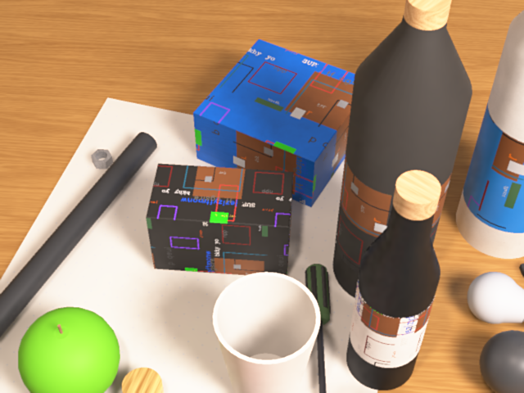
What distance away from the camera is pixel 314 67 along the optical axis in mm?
888

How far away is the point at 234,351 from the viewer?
625 mm

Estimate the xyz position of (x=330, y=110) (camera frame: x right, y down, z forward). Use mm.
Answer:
(69, -87, 846)

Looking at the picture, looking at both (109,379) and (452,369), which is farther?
(452,369)

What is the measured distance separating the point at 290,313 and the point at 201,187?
0.491 feet

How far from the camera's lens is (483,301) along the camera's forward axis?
0.738m

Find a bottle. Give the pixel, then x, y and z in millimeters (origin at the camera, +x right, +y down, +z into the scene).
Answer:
(399, 128), at (99, -49, 604)

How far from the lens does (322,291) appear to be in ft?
2.500

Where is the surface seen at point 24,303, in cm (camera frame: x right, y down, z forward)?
(-21.4, 9.6, 76.0)

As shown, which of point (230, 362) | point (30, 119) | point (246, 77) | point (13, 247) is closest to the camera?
point (230, 362)

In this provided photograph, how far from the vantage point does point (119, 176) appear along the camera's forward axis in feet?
2.784

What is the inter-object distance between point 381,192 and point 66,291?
317 millimetres

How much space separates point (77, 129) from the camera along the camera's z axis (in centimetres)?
92.6

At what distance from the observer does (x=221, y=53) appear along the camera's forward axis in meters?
1.010

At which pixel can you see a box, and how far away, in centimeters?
[278,118], 83.8 centimeters

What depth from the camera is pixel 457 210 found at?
845mm

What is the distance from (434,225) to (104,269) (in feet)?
1.025

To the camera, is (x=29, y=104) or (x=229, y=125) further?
(x=29, y=104)

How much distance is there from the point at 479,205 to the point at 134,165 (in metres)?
0.345
